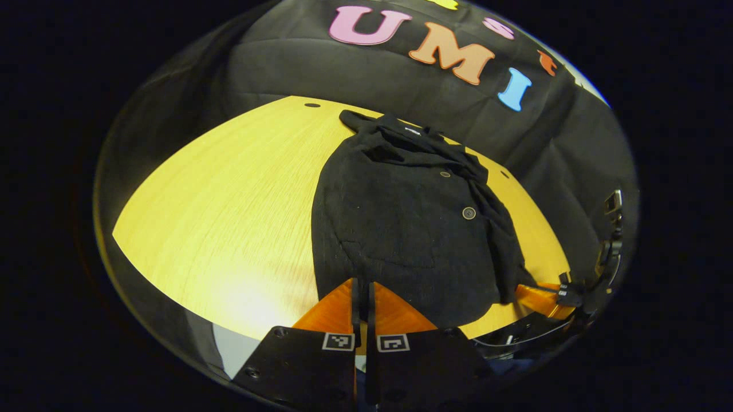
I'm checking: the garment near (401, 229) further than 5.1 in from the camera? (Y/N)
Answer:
Y
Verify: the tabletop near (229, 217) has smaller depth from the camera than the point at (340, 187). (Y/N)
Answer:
Y
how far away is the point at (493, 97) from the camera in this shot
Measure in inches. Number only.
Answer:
17.8
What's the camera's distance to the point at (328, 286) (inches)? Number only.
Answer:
5.3
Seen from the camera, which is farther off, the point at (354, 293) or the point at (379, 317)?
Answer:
point at (354, 293)
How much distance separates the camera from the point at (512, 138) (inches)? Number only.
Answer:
22.0
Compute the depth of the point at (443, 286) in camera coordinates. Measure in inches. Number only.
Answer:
6.3
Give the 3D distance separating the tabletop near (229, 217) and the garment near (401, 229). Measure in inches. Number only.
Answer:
7.3
